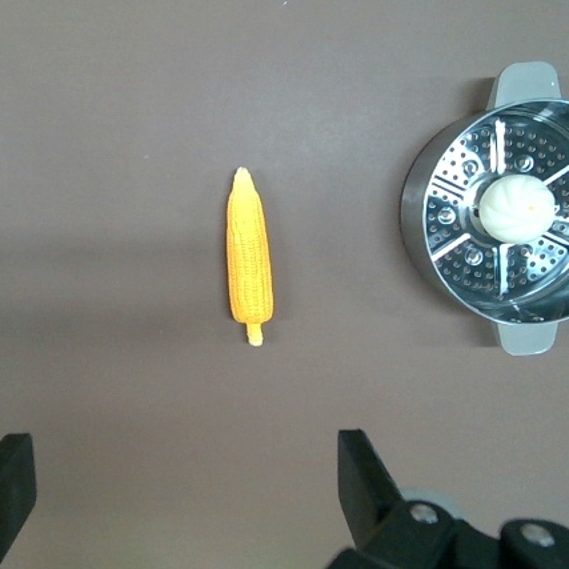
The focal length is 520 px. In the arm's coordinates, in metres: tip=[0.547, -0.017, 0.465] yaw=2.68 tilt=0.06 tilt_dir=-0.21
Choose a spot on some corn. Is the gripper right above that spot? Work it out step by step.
Corn: pixel (249, 268)
Where the gripper would land: (229, 254)
Offset right in the image ~ 0.023 m
Offset up in the image ~ -0.015 m
Image right, in the arm's axes = (cos(yaw), sin(yaw)) = (cos(2.68), sin(2.68)) = (-0.895, 0.445)
Image up, in the arm's axes = (-sin(yaw), cos(yaw)) = (-0.445, -0.895)
Move = offset right * image right + offset up * image up = 0.023 * (-0.895, 0.445) + (-0.015) * (-0.445, -0.895) = (-0.014, 0.024) m
Goal = tip + move = (0.547, -0.017) + (-0.014, 0.024) = (0.533, 0.007) m
Distance to move = sqrt((-0.014)**2 + 0.024**2) = 0.028 m
Lined up (within 0.02 m)? 0.028 >= 0.02, so no
